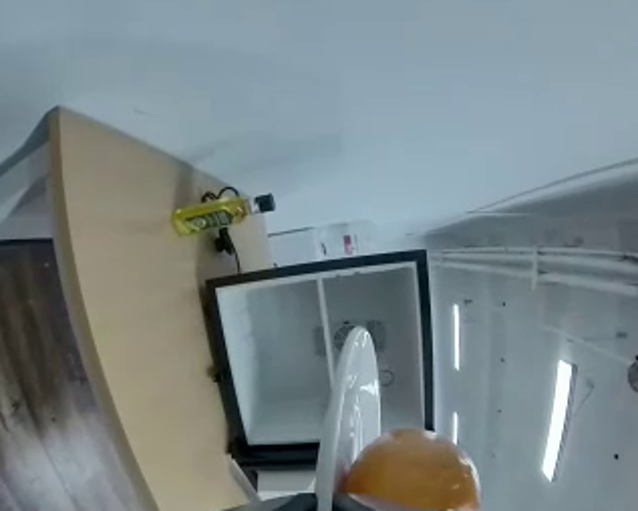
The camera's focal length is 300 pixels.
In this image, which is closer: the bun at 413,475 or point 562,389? bun at 413,475
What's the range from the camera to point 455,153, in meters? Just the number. 0.90
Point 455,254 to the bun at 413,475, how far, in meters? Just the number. 4.47
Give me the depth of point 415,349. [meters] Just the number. 0.59
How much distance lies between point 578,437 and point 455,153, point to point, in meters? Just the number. 3.31
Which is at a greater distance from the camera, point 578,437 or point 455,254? point 455,254
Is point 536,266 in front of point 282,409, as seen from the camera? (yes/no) No
